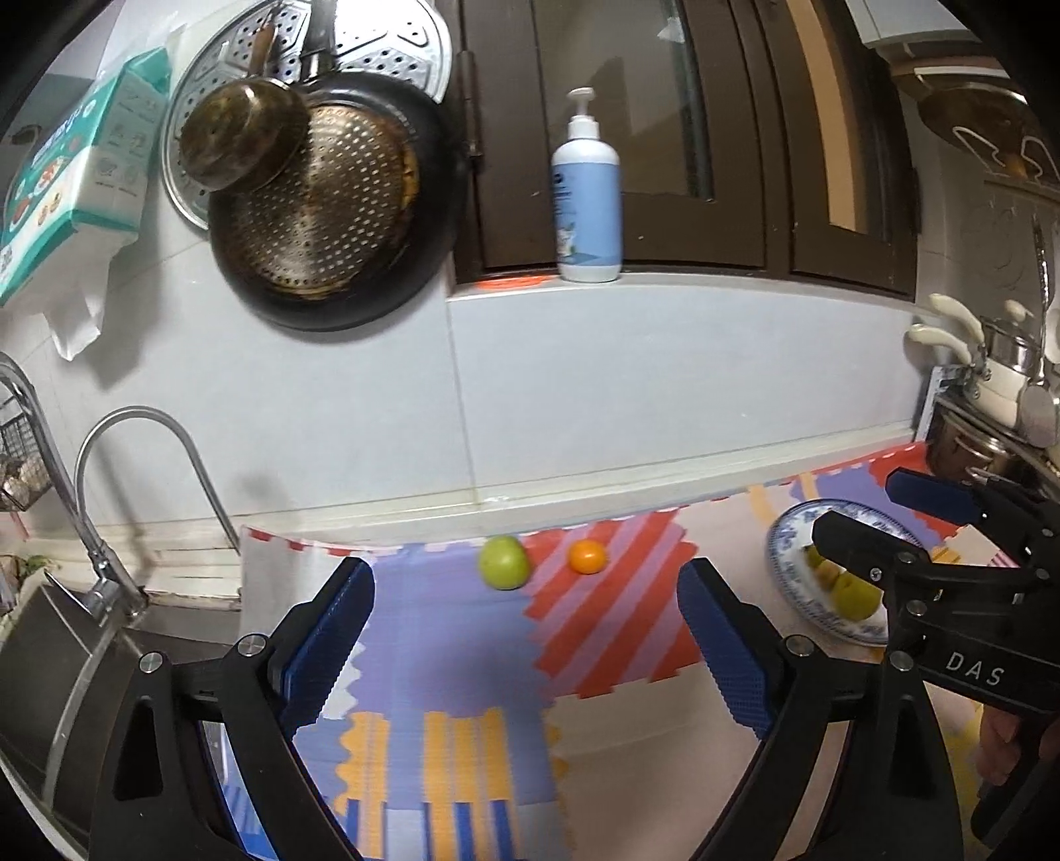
Can I get the width of the green apple seen at 505,562, in centimeters?
Answer: 4.3
